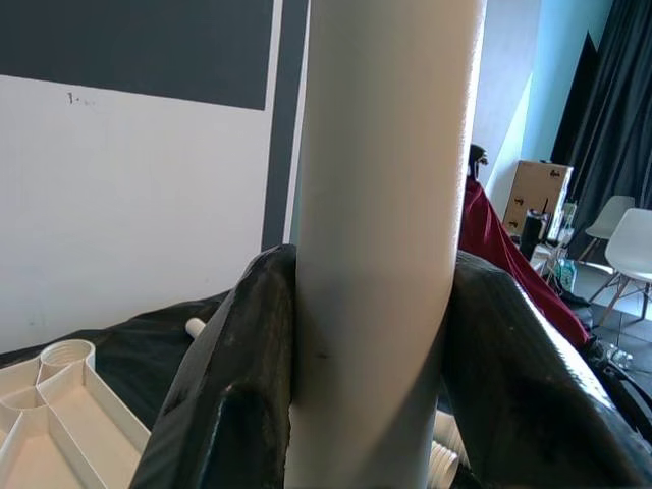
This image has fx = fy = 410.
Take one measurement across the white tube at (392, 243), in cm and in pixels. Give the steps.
True size ≈ 2.9 cm
Edge pixels: (299, 238), (455, 248)
Apparent size = √((455 − 299)² + (248 − 238)²) = 156 px
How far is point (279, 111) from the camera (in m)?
0.869
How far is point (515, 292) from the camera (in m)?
0.070
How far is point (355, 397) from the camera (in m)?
0.075
